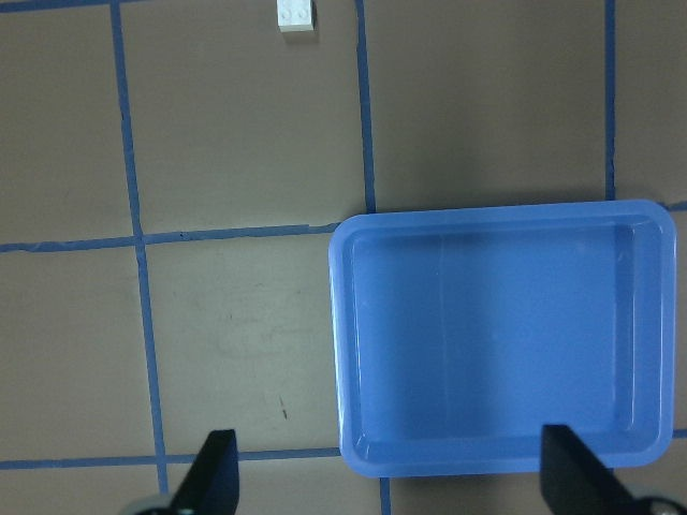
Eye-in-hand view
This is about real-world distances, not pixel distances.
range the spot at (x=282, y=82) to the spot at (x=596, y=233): 35.2 cm.
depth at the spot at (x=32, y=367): 53.7 cm.
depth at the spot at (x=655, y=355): 49.3 cm.
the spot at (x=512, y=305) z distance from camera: 51.7 cm.
